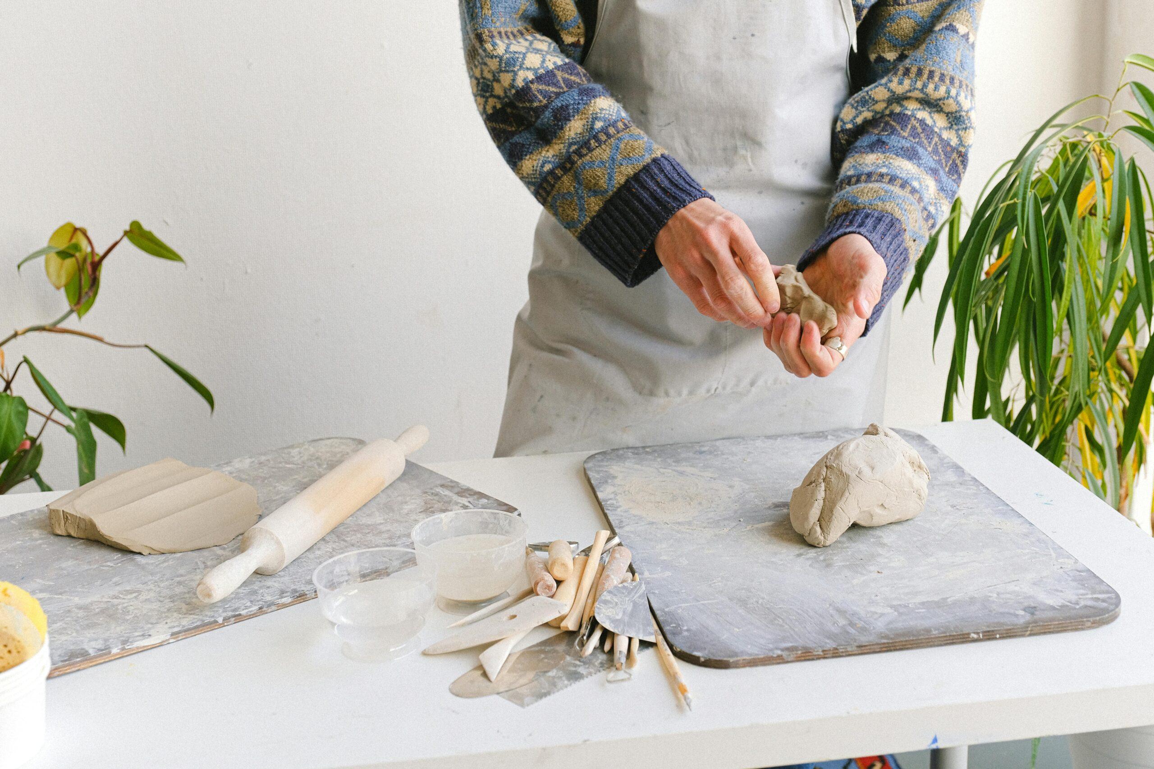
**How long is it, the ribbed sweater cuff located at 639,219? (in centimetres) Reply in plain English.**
close to 11.4 centimetres

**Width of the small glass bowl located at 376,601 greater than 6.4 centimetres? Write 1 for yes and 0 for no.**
1

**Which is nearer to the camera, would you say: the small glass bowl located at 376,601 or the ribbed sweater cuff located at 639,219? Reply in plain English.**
The small glass bowl, I think.

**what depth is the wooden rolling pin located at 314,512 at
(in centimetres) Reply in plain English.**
Depth: 111.5 centimetres.

